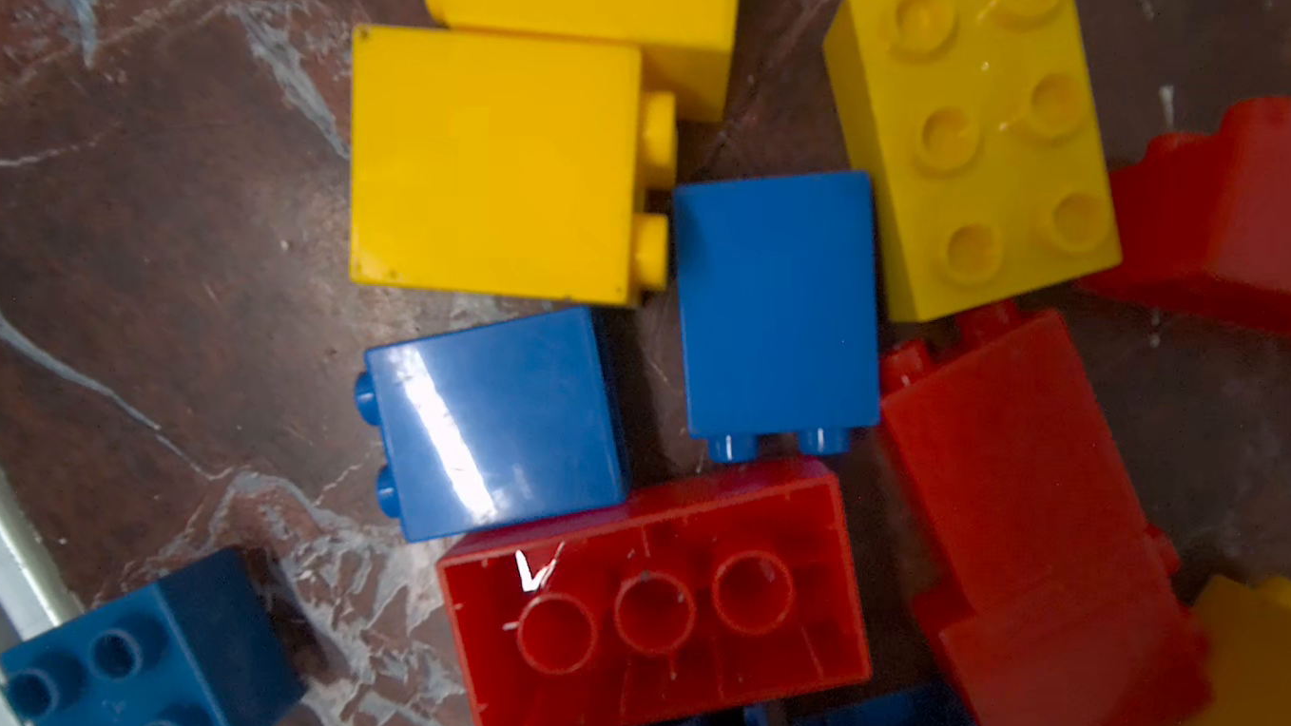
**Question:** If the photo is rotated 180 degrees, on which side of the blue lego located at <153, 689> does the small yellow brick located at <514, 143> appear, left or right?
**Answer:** left

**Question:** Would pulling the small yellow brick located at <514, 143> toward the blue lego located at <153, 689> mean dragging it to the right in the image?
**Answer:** no

